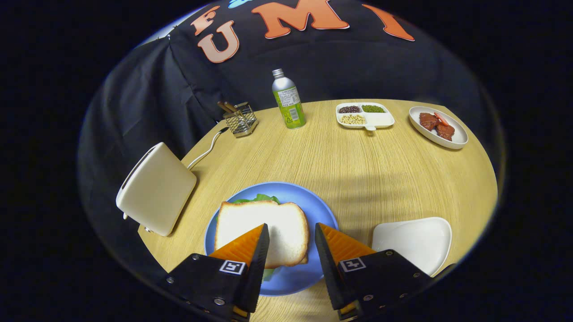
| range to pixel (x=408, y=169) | 20.6 cm |
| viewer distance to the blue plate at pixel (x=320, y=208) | 18.5 cm |
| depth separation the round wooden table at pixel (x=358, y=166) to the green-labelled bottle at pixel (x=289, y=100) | 8.7 cm |
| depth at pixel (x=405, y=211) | 15.8 cm |
